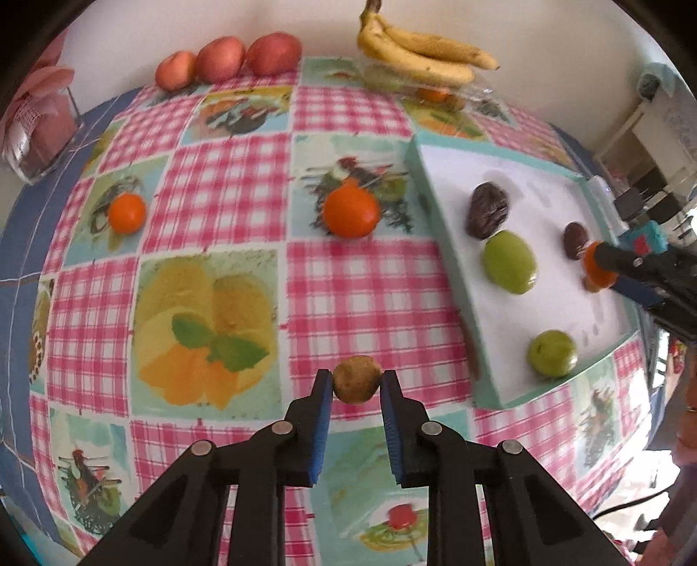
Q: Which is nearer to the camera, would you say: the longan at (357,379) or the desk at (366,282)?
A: The longan
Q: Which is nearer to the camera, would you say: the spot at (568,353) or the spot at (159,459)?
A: The spot at (159,459)
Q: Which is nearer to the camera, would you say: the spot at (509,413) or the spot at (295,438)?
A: The spot at (295,438)
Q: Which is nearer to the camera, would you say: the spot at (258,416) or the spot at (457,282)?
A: The spot at (258,416)
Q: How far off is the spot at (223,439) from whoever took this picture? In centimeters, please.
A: About 13.9cm
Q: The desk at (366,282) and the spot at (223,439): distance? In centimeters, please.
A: About 14.3cm
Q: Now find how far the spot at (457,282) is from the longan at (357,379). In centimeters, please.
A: About 10.5cm
